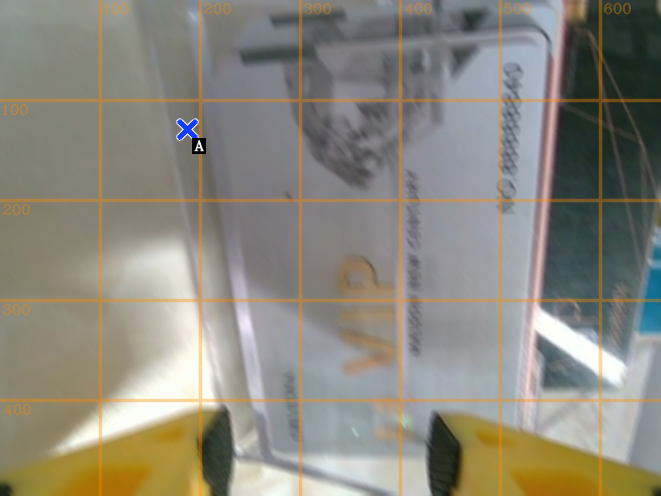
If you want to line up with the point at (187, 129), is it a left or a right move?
left
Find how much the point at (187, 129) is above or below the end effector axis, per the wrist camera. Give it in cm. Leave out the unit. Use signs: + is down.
-5.0
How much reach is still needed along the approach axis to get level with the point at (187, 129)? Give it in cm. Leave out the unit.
2.6
